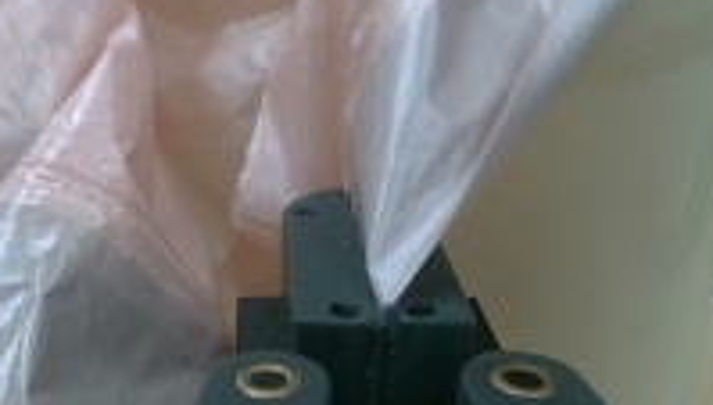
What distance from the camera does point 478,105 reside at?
91 mm

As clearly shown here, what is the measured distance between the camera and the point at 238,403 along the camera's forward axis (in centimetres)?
6.5

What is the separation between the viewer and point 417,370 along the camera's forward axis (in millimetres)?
79

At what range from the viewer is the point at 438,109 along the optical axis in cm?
9.1

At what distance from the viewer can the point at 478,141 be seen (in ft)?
0.30

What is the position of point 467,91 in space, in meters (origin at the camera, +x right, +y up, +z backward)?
(0.012, 0.013, -0.091)

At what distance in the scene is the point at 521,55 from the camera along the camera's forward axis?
0.302 ft

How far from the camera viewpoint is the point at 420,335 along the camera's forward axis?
0.256 ft

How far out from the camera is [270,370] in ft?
0.23

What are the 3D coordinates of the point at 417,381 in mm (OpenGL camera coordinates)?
(6, -18, -79)

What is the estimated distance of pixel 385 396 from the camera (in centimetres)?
8.0
